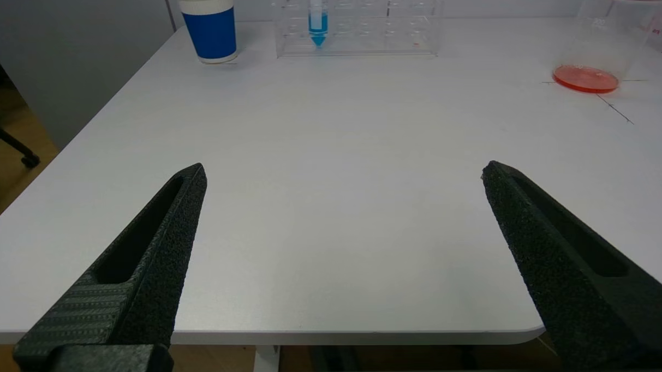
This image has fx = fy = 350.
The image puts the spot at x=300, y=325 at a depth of two hundred twelve millimetres.
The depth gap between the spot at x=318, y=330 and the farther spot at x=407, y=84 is two hundred thirty-five millimetres.
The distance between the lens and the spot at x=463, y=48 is five hundred thirty-two millimetres.
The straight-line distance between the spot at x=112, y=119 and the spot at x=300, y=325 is three hundred thirty-four millimetres.
